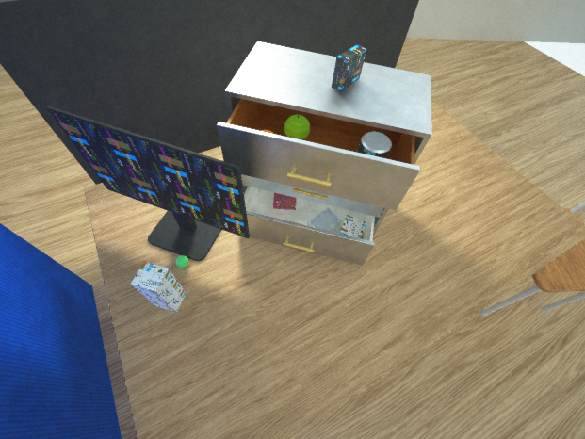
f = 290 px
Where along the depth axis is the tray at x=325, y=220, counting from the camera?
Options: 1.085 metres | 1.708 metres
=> 1.085 metres
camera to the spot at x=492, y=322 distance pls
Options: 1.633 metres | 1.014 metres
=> 1.633 metres
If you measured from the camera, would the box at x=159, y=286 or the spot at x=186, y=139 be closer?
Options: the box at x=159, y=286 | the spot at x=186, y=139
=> the box at x=159, y=286
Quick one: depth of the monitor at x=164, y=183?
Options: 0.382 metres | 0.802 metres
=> 0.802 metres
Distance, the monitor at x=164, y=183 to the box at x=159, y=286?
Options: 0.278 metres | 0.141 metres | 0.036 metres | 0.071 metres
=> 0.278 metres
